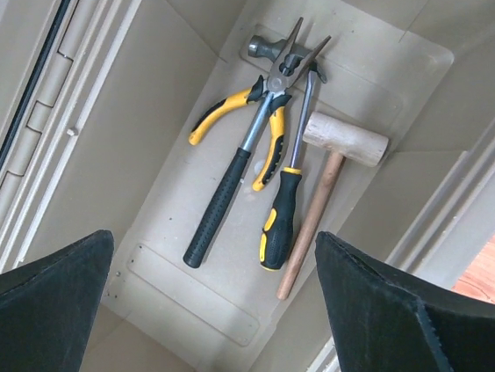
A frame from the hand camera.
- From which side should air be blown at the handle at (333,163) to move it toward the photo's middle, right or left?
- right
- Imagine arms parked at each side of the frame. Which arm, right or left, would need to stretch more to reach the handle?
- left
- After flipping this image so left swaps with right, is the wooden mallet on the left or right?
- left
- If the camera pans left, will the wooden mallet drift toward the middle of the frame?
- no
